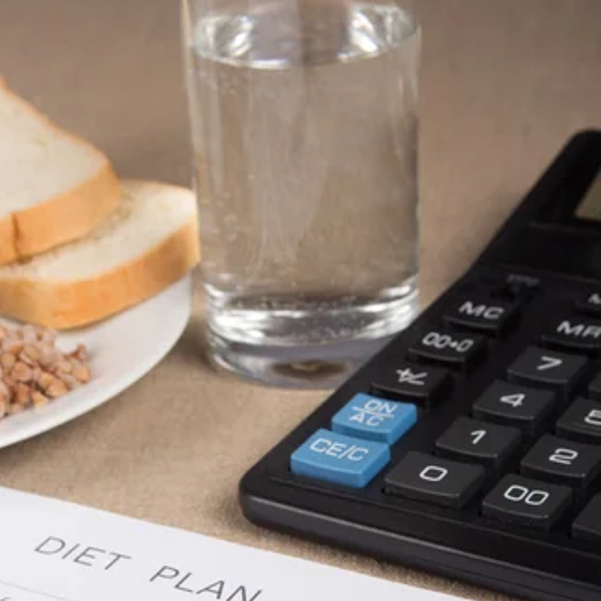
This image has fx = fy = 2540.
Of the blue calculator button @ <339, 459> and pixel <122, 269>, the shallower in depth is the blue calculator button @ <339, 459>.
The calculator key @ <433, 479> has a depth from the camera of 545 millimeters.
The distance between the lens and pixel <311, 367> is 635 millimeters.
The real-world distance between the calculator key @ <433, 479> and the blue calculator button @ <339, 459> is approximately 23 millimeters.
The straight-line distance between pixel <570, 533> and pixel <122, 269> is 171 millimeters.
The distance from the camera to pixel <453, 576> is 536 millimeters.
